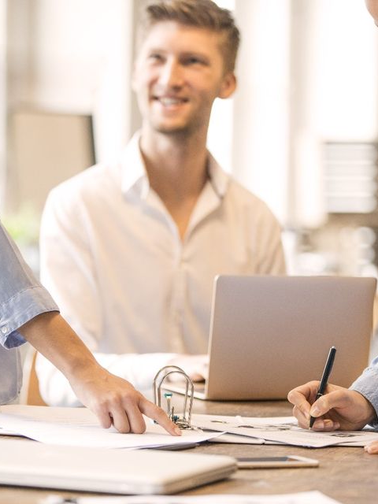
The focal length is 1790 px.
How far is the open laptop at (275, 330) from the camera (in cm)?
325.0
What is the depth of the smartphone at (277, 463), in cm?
265.6
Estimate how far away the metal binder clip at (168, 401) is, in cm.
290.8
